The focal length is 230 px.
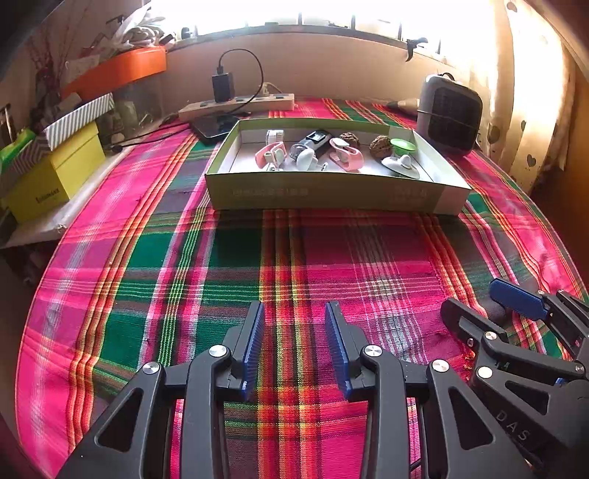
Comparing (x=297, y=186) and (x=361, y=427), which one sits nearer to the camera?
(x=361, y=427)

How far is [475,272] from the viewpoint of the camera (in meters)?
0.145

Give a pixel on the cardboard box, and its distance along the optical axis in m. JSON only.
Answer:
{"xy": [331, 191], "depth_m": 0.167}

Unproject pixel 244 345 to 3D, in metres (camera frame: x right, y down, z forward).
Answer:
(-0.020, 0.037, 0.082)

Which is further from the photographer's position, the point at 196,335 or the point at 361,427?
the point at 196,335

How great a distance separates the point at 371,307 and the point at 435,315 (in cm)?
4.6

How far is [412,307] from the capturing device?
0.422 feet

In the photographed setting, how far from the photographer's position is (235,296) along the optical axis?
13.5cm

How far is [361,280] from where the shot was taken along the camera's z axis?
143mm

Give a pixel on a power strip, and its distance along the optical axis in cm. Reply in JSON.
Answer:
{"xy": [236, 104], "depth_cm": 38.4}

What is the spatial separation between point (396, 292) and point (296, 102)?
497 millimetres

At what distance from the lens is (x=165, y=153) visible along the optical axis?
10.95 inches

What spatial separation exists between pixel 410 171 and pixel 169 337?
0.256m

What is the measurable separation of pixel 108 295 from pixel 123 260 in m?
0.034

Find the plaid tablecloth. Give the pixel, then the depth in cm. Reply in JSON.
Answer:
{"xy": [228, 257], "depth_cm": 15.5}

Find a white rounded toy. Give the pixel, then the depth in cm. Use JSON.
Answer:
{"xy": [306, 159], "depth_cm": 20.7}

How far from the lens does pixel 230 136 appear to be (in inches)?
8.76

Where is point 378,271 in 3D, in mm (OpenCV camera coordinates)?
(58, 14, 148)

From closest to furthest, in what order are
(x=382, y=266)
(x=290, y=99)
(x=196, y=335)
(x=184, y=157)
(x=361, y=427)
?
(x=361, y=427)
(x=196, y=335)
(x=382, y=266)
(x=184, y=157)
(x=290, y=99)

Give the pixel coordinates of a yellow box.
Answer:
[55, 176]

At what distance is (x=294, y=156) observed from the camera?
23.6cm

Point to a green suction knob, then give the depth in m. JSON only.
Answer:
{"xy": [403, 146], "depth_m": 0.219}

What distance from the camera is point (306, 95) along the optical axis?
512 millimetres
